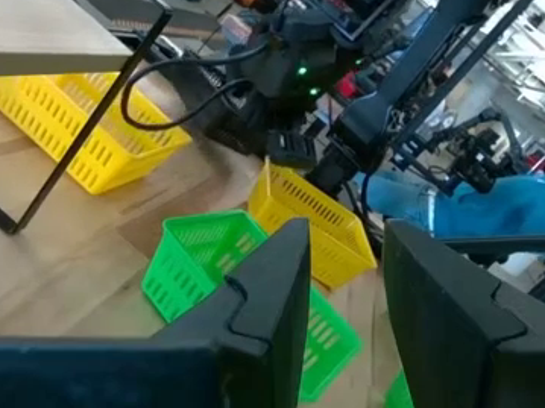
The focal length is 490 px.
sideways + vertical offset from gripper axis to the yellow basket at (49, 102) The alignment correction needed for the yellow basket at (49, 102) in the gripper frame is 22.0 cm left and 3.7 cm down.
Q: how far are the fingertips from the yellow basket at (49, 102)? The separation between the fingertips and the yellow basket at (49, 102) measures 36.2 cm.
